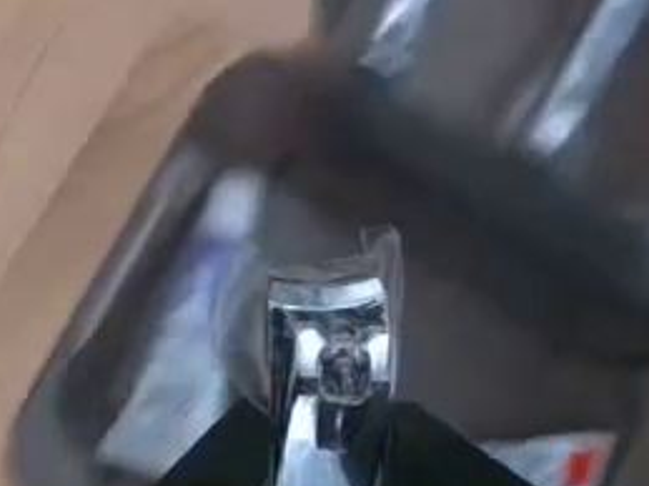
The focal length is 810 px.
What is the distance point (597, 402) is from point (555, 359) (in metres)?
0.022

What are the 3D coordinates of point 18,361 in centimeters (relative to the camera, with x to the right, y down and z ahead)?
(-10.7, 4.1, 27.3)

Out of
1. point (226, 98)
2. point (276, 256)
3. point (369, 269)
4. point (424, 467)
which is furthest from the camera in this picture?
point (276, 256)

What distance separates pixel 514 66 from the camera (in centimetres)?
32.0

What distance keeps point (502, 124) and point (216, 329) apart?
136mm

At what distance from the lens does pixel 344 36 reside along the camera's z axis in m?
0.310

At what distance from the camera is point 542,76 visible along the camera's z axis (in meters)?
0.321

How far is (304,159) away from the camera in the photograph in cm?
29.0

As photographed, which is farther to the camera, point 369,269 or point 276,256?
point 276,256

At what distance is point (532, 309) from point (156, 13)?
176mm

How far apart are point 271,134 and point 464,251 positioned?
0.288ft

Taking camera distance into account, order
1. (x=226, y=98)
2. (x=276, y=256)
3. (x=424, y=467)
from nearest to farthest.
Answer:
(x=424, y=467) < (x=226, y=98) < (x=276, y=256)

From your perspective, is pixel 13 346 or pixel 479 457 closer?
pixel 479 457

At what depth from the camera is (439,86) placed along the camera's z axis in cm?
31.4

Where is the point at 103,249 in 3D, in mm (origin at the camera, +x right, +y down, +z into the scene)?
(-79, 2, 284)

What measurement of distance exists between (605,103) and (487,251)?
77mm

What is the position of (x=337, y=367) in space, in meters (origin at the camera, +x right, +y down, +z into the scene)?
(0.001, 0.016, 0.106)

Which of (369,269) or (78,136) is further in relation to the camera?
(78,136)

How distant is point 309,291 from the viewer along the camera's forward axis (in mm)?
108

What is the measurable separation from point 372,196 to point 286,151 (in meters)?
0.038

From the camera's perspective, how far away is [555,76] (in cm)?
32.2

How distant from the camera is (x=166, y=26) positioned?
0.302 meters

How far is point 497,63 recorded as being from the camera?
12.56 inches
